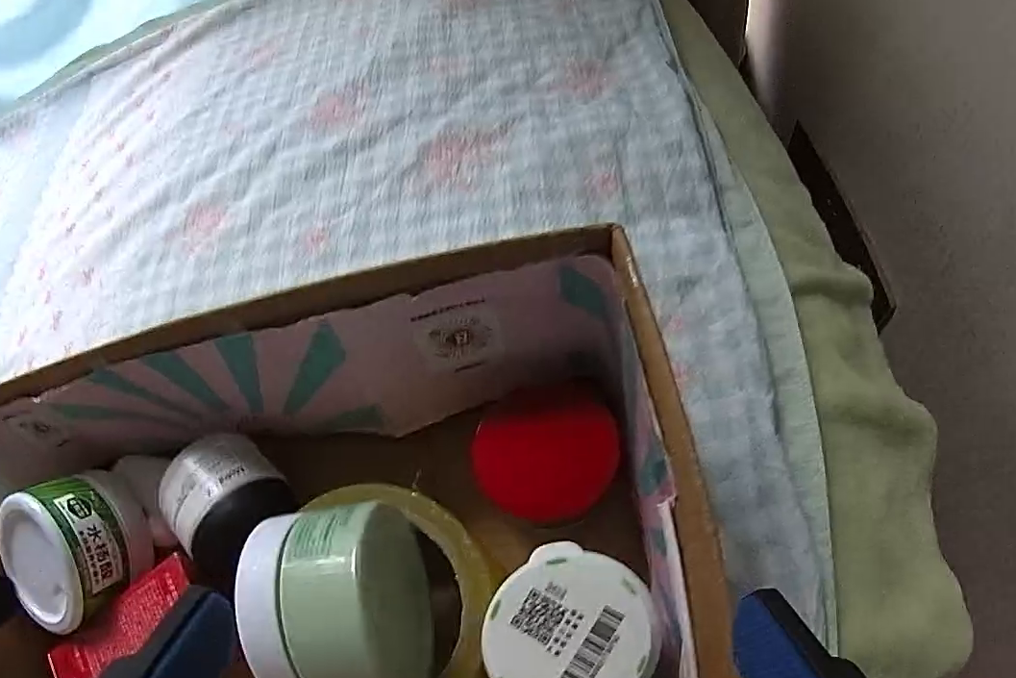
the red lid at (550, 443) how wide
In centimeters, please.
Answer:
5.2 cm
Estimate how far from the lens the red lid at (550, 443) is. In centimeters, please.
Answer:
20.8 cm
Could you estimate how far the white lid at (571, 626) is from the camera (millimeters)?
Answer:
127 mm
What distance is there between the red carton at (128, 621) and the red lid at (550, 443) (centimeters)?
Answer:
19.6 cm
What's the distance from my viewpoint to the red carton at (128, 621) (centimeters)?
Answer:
21.5 cm
